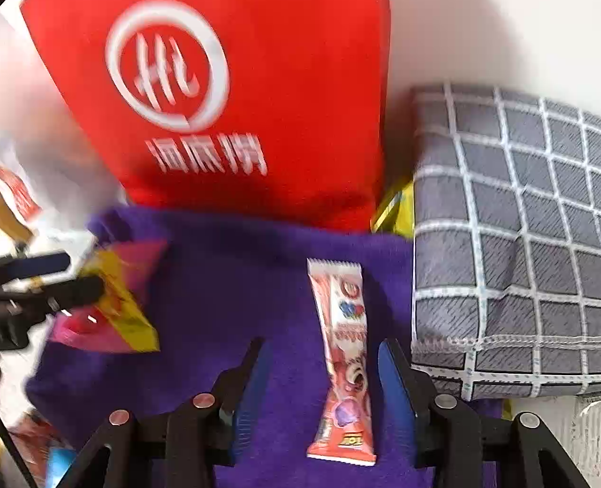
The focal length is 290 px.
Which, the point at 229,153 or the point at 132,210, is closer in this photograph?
the point at 229,153

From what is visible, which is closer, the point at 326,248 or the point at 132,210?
the point at 326,248

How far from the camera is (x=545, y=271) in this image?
127mm

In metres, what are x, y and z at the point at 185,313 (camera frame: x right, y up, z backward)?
(-0.088, -0.051, -0.206)

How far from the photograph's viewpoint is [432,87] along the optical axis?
197mm

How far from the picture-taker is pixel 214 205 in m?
0.22

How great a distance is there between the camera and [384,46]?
0.11 metres

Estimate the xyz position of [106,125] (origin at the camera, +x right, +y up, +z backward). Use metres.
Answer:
(-0.144, 0.090, -0.169)

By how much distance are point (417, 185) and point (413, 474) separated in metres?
0.18

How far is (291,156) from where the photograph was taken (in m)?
0.16

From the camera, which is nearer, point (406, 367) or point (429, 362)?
point (406, 367)

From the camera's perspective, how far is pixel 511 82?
0.552ft

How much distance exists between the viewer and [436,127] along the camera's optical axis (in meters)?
0.18

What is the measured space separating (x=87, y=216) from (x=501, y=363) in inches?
14.48

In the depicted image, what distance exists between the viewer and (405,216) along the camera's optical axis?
0.616 ft

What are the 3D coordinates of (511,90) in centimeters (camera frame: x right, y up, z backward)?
(17.0, 13.5, -17.1)

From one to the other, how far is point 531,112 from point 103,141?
0.34m

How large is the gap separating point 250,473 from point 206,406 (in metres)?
0.12

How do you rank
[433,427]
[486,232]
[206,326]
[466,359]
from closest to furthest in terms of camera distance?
[433,427] → [466,359] → [486,232] → [206,326]

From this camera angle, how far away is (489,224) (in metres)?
0.14

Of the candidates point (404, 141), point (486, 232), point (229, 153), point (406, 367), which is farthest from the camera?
point (404, 141)

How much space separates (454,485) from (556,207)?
0.20 metres

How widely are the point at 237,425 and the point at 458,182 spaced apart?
17.1cm
